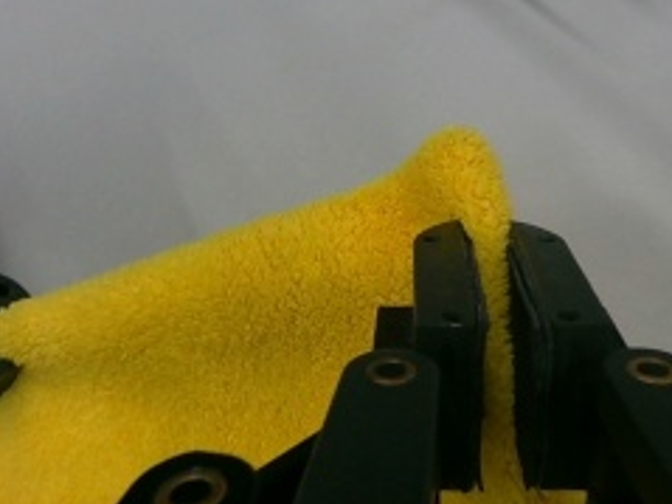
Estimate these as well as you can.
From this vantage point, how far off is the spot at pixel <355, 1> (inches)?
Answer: 8.2 inches
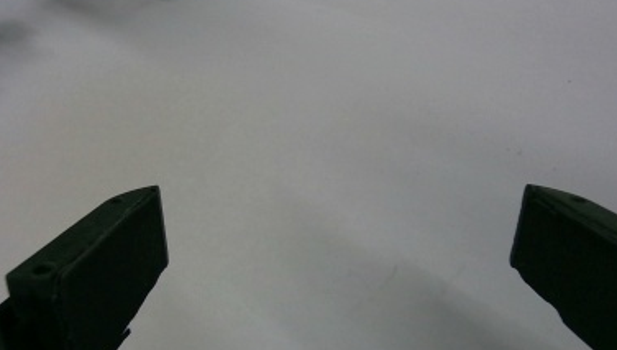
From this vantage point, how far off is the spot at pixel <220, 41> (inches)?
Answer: 10.6 inches
